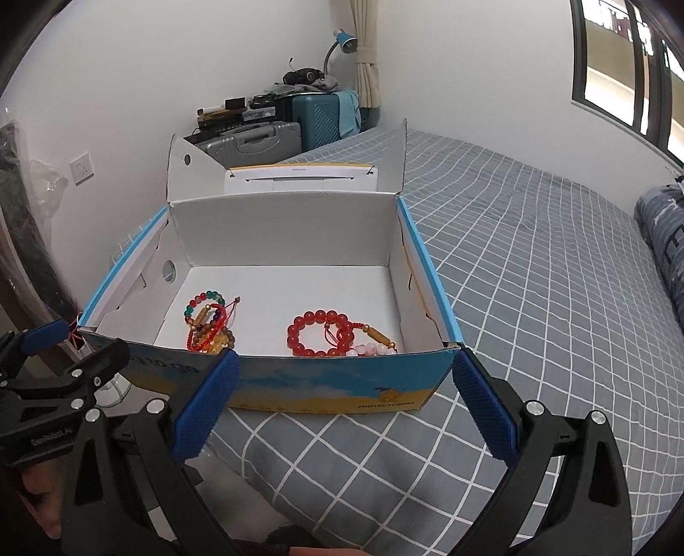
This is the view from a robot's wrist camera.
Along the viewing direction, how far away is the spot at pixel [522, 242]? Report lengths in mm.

508

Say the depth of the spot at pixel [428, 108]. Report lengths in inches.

41.7

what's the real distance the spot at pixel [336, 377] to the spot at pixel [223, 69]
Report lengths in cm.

121.3

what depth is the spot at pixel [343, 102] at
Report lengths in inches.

40.7

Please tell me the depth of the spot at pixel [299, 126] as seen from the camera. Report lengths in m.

0.947

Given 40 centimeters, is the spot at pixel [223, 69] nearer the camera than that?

no

